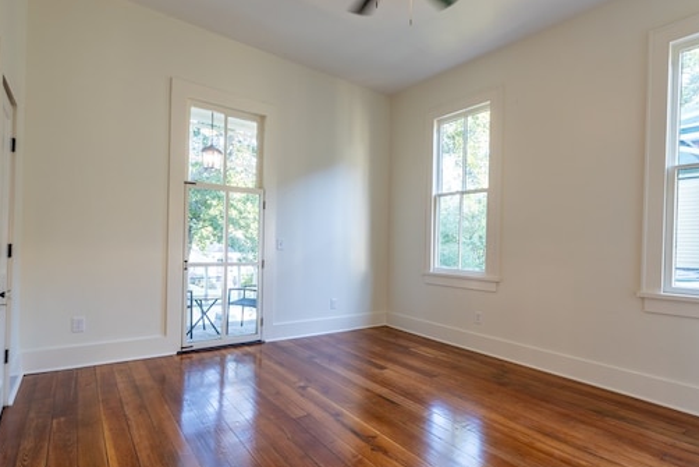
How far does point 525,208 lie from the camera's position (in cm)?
382

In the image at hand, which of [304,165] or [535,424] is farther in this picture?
[304,165]

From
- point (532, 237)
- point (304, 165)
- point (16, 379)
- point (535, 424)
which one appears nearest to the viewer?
point (535, 424)

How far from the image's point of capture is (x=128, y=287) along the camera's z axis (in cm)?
377

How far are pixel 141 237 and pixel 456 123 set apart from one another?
11.9 feet

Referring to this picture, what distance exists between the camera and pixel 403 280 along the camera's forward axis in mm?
5319

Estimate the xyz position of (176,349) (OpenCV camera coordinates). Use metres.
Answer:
(-1.70, 1.15, 3.97)

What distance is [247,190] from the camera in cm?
444

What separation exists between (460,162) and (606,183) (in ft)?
5.70

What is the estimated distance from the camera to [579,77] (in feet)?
11.2

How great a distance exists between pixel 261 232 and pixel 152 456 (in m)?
2.73

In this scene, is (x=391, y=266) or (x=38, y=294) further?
(x=391, y=266)

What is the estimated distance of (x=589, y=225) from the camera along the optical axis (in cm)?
328

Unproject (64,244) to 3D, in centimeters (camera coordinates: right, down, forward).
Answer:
(-240, 10, 350)

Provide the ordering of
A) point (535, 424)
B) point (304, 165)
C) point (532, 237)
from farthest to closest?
point (304, 165) → point (532, 237) → point (535, 424)

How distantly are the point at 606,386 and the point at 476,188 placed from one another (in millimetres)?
2311

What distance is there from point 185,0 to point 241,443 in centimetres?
370

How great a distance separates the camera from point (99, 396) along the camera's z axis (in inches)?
114

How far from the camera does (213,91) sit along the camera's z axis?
14.0 feet

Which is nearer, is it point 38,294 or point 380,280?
point 38,294

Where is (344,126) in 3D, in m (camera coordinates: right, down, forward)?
(-0.05, -1.40, 5.24)

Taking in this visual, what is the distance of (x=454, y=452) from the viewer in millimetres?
2102

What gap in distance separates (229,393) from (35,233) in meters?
2.09
